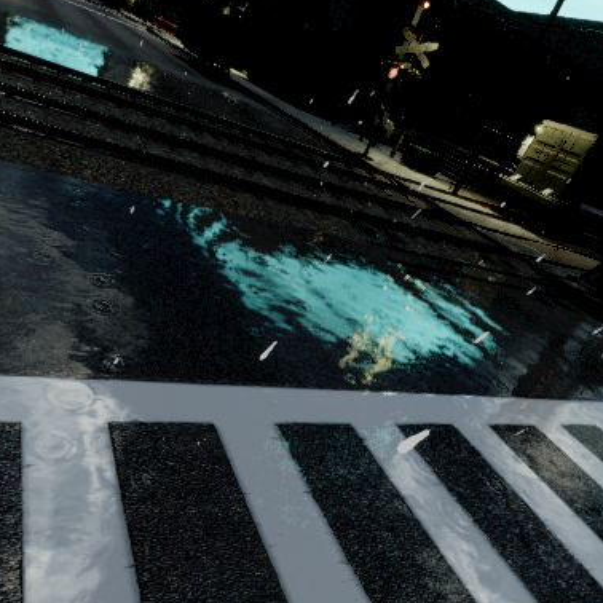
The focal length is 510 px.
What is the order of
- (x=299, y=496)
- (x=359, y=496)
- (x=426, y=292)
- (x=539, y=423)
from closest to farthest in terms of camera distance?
(x=299, y=496)
(x=359, y=496)
(x=539, y=423)
(x=426, y=292)

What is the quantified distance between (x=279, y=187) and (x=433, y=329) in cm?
550

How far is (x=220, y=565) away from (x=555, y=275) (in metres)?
13.8

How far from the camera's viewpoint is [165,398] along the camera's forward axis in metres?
4.02

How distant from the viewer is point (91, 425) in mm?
3451

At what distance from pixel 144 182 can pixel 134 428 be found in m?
5.64

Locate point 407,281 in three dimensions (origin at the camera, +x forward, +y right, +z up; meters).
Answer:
(9.52, 1.88, 0.38)

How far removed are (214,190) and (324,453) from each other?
6.28 metres

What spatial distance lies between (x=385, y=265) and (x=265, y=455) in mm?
6452

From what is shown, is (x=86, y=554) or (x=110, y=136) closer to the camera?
(x=86, y=554)

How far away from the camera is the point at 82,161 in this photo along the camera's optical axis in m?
7.77

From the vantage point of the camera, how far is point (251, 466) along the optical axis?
3.79m

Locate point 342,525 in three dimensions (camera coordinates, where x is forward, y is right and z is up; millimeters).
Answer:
(3683, 267, -1566)

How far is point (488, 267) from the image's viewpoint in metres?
13.3

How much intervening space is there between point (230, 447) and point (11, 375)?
1.68 m

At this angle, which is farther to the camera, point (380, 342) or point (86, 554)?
point (380, 342)

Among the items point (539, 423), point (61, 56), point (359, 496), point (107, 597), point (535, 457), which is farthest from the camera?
point (61, 56)

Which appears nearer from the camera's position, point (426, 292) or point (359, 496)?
point (359, 496)

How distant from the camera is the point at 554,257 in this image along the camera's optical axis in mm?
17408

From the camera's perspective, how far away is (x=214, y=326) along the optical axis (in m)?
5.30

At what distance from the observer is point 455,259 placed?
12.6m

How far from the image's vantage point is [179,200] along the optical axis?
8.34 m

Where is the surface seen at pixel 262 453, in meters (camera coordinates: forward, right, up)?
(3.95, -0.32, -1.16)
